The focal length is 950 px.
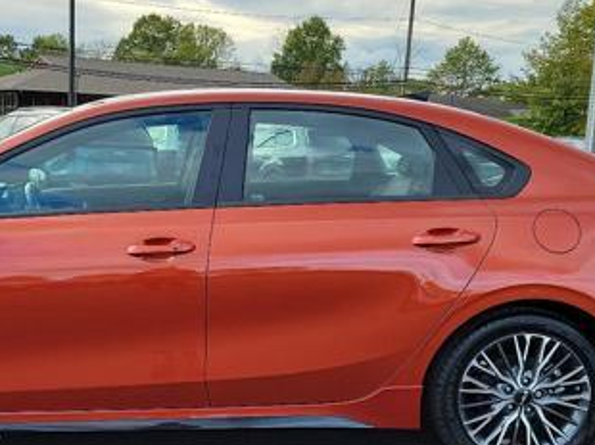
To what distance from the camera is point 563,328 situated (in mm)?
4241

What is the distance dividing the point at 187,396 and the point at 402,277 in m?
1.04

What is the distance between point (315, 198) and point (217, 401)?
0.97 m

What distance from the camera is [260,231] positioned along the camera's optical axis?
157 inches

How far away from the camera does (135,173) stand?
13.3ft

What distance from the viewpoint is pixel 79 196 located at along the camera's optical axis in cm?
398

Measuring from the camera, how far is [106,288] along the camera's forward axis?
3817mm

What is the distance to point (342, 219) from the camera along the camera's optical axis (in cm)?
410

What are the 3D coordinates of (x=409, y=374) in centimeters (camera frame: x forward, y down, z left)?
(414, 66, -48)

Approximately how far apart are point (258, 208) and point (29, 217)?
97 centimetres

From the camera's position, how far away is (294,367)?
13.2 ft

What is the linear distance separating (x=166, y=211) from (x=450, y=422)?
1555 mm

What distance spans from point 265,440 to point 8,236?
1.65m

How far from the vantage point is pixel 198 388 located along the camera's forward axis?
3.96m

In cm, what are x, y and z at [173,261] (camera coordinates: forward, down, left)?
(387, 16, 51)

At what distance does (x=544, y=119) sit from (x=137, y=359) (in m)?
46.1

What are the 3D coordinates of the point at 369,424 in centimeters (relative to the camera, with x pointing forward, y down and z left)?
(417, 89, -31)

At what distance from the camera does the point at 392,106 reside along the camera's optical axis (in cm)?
436
